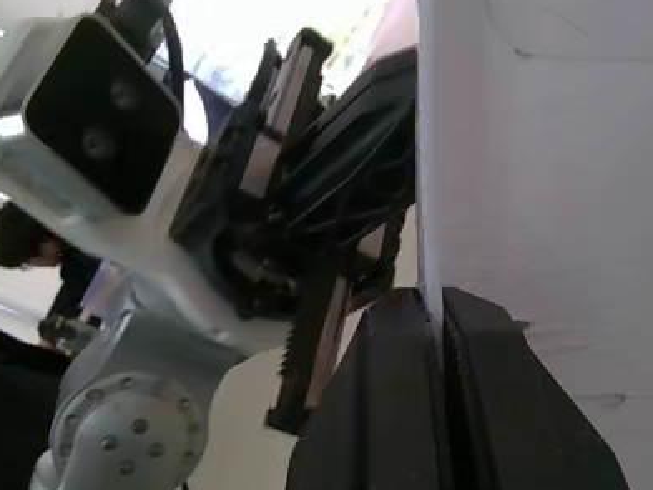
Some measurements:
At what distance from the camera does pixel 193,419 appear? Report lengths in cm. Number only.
23.9
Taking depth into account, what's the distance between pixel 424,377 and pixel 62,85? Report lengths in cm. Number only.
12.3
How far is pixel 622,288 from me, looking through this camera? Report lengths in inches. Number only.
4.2
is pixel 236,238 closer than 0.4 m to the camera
Yep
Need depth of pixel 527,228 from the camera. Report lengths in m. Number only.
0.108
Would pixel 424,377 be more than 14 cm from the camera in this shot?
Nope
